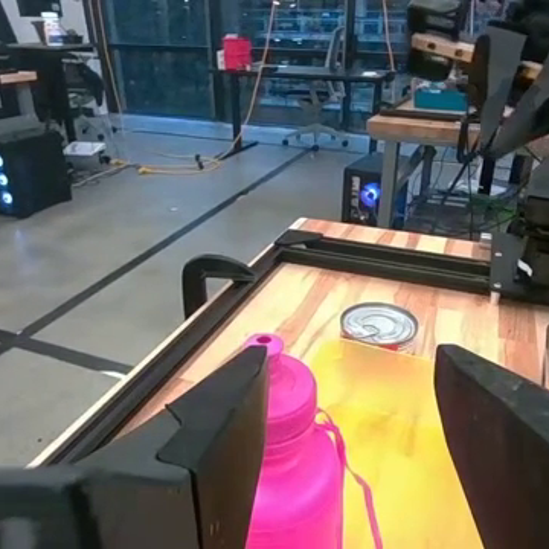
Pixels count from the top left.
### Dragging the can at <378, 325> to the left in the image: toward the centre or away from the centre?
Toward the centre

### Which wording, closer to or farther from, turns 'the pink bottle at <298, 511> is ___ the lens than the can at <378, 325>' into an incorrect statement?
Farther from

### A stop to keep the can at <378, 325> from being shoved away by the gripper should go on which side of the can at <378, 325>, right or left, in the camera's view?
Right

